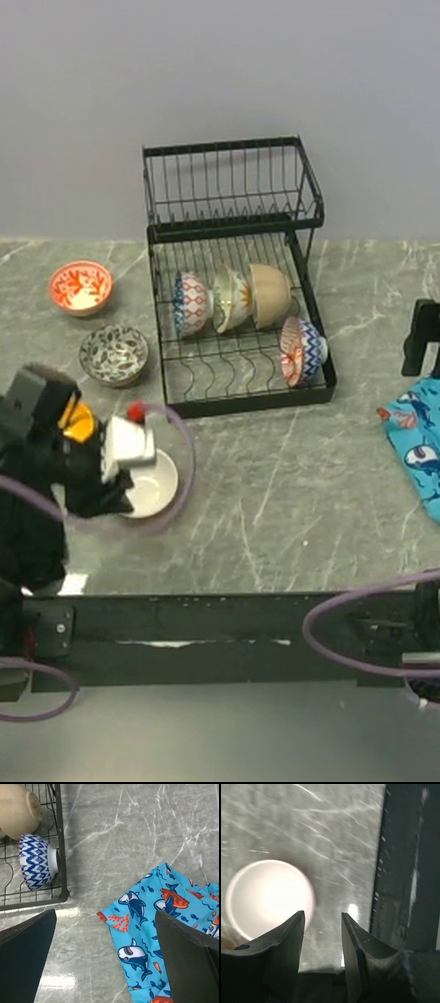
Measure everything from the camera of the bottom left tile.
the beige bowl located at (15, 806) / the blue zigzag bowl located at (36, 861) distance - 127 mm.
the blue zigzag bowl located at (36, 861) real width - 67 mm.
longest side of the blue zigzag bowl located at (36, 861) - 102 mm.
